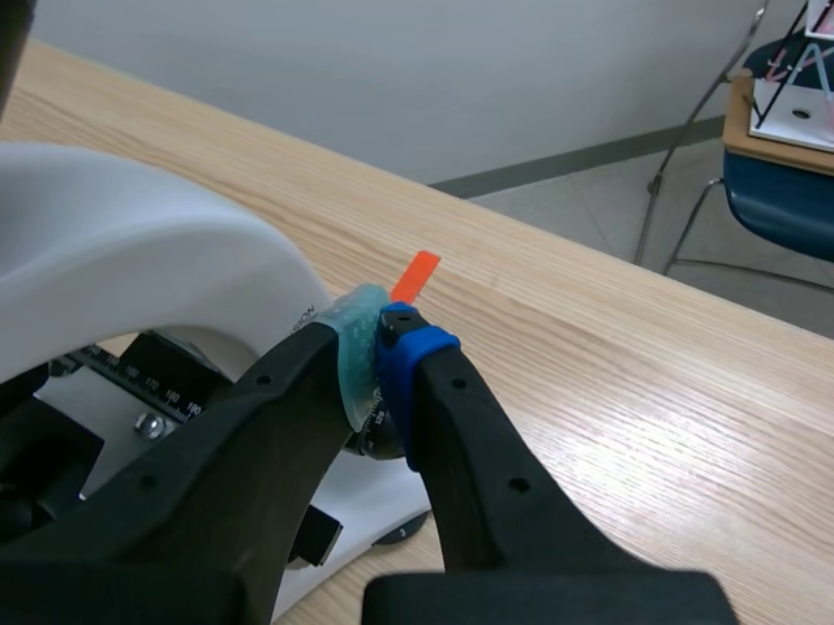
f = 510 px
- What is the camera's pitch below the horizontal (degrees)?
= 61
